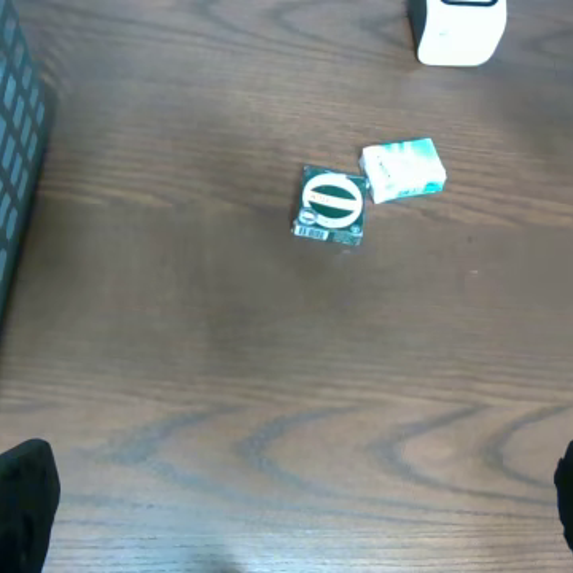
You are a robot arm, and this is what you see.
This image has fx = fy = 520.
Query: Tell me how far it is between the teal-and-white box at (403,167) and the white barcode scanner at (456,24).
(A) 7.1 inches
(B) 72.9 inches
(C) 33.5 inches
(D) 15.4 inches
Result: A
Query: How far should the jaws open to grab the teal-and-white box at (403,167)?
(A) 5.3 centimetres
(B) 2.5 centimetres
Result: A
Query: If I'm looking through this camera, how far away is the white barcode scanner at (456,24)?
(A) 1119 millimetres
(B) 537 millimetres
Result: B
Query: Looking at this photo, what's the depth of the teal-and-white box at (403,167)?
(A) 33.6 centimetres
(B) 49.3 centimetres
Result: B
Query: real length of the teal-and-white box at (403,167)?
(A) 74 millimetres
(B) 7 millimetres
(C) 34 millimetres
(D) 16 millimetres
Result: A
